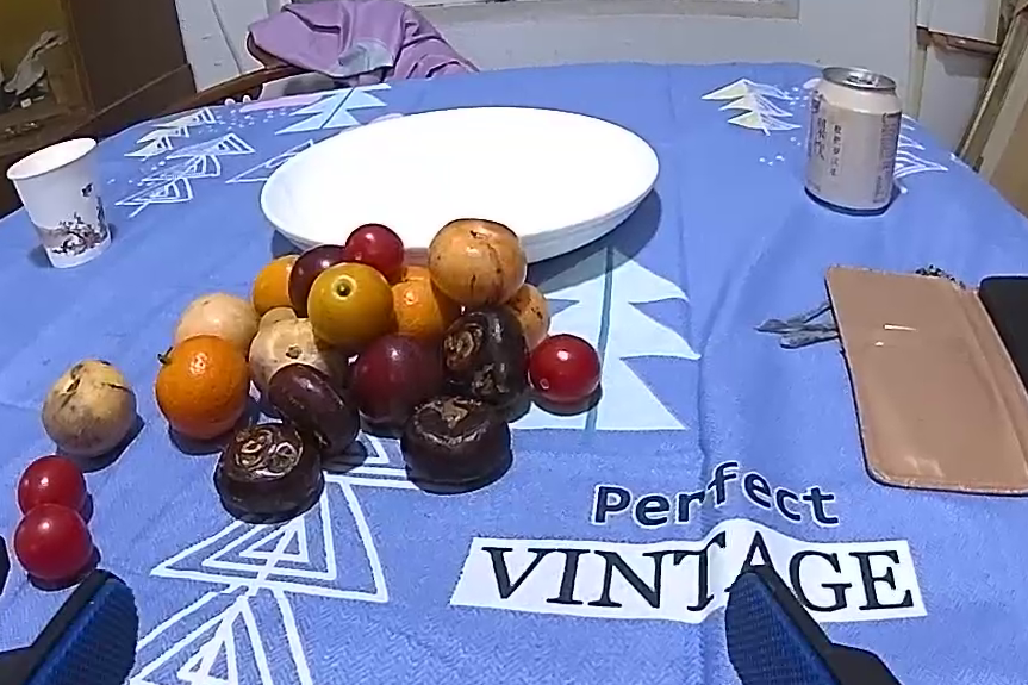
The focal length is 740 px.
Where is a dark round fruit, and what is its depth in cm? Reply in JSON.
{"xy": [266, 467], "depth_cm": 27.6}
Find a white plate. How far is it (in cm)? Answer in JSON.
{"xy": [558, 176], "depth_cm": 50.7}
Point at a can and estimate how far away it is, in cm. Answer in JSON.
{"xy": [855, 106], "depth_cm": 39.7}
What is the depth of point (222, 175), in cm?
63.1
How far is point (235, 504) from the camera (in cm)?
27.9
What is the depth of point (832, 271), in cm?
36.7
